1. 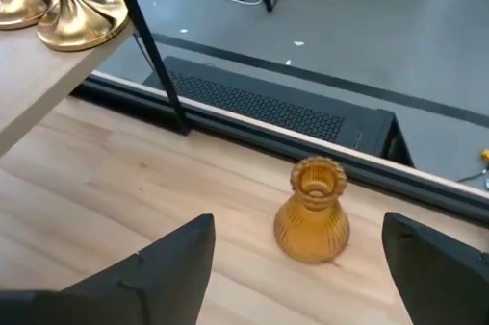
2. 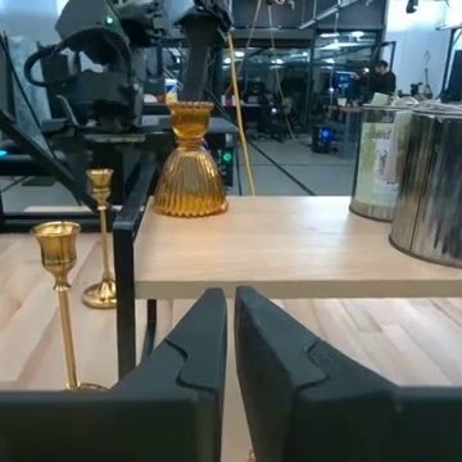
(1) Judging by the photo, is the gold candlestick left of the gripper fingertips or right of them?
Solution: left
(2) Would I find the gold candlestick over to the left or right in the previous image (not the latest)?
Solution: left
